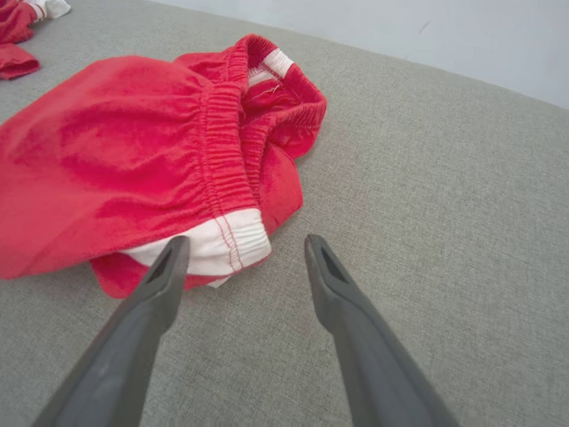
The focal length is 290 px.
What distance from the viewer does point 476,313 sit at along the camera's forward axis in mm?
157

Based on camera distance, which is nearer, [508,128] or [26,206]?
[26,206]

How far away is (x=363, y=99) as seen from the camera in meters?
0.252

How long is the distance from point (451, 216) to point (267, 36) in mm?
272

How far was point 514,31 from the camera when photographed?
39.4 cm

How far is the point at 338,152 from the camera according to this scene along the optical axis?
0.209 m

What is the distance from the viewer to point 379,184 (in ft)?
0.645

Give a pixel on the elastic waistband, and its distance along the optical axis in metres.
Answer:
[223,148], 0.122 metres

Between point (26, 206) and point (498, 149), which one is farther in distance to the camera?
point (498, 149)

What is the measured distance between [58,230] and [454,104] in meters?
0.308

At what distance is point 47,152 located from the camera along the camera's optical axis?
0.121 metres

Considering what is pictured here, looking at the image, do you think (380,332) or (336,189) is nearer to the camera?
(380,332)

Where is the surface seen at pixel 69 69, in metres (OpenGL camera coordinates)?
(-0.198, 0.134, -0.245)

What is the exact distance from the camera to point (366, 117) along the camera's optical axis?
237mm

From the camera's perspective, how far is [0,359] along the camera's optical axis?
136 mm

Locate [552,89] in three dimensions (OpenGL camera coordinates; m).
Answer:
(0.373, 0.172, -0.423)

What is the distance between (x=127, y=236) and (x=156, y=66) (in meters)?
0.081

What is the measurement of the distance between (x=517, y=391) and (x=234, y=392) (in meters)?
0.132
